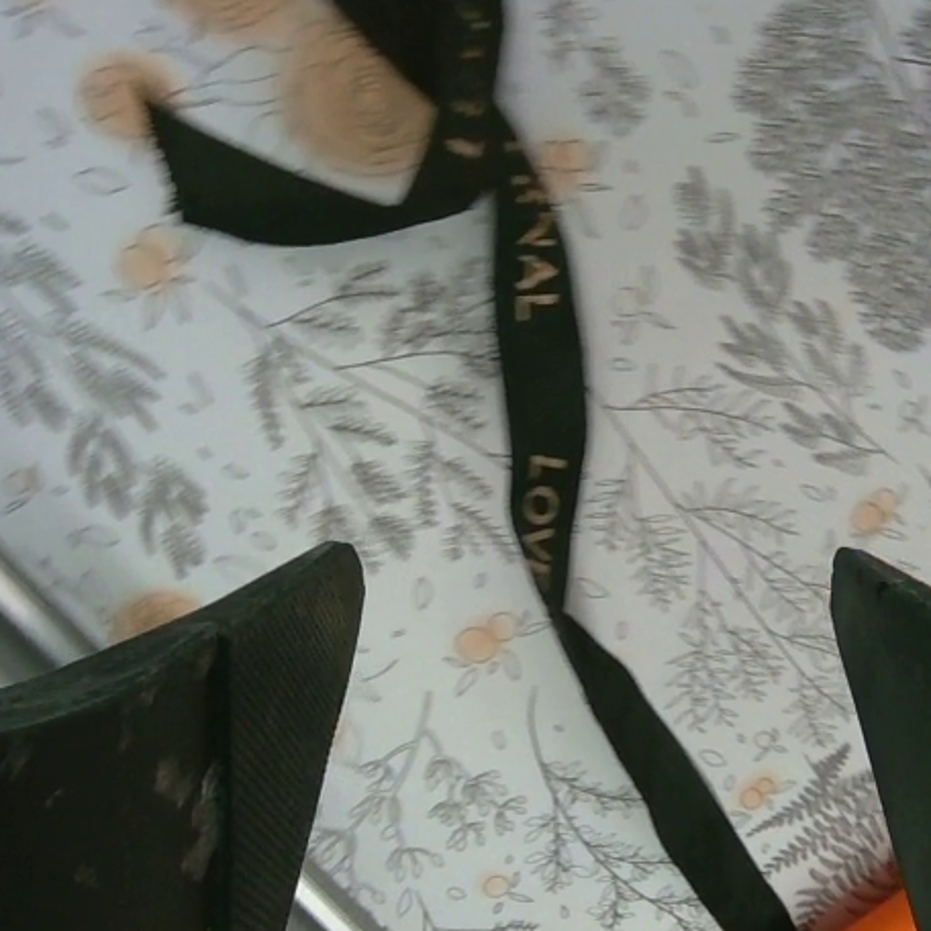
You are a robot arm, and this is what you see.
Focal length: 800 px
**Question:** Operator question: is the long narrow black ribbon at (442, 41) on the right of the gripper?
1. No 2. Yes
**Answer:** 1. No

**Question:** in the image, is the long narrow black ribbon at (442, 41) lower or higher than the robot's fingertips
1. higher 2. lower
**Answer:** 1. higher

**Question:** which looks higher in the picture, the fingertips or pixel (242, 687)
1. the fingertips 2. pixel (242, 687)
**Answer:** 1. the fingertips

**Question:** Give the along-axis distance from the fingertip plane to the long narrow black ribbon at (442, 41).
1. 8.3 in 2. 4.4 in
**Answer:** 2. 4.4 in

